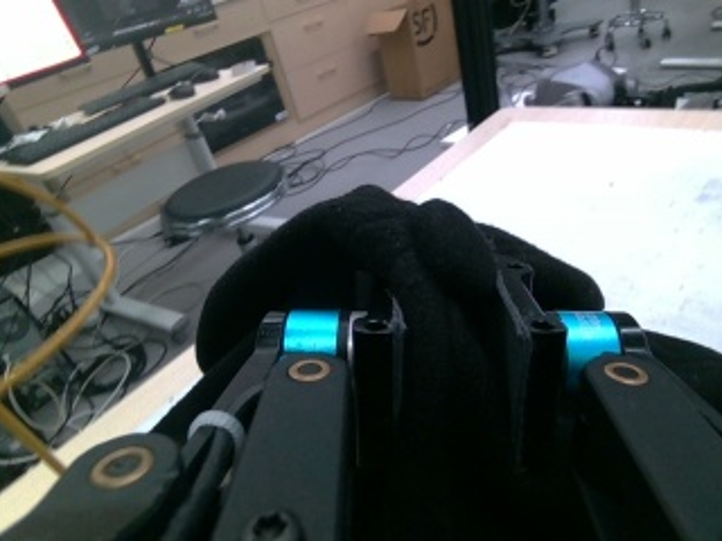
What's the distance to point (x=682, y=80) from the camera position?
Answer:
2.28 meters
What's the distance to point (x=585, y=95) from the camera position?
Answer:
1.84 meters
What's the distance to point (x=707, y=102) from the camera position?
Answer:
1.93 meters
